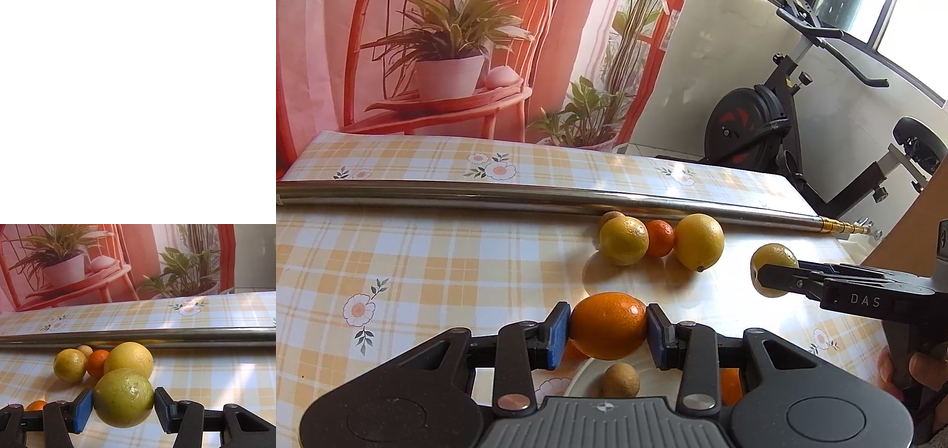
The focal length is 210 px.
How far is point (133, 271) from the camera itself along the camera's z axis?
2.426ft

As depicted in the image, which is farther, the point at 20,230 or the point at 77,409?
the point at 20,230

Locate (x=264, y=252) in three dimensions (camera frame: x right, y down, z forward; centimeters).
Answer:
(78.9, -52.0, 106.4)

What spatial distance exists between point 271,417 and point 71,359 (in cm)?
24.7

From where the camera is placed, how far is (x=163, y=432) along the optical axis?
20.0 cm

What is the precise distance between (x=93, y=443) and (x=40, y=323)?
34.0cm

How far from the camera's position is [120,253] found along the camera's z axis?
681 millimetres

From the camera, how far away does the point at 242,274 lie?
118.0cm

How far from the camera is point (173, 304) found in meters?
0.392

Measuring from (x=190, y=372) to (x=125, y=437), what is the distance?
4.36 inches

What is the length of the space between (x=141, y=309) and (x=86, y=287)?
0.355 metres

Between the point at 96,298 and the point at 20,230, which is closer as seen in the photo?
the point at 20,230

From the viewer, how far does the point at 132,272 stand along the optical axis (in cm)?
74.0

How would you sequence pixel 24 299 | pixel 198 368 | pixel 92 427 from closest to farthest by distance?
pixel 92 427, pixel 198 368, pixel 24 299

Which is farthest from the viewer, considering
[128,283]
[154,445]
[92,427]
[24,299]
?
[128,283]

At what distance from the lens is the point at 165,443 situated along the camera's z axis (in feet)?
0.621

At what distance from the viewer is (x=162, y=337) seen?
0.921 ft

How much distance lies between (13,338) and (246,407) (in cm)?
41.8

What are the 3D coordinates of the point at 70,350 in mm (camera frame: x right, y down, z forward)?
(-90, 19, 274)

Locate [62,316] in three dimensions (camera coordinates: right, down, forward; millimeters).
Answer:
(-170, -44, 453)

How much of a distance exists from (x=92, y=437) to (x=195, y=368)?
0.486ft

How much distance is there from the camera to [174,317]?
353mm
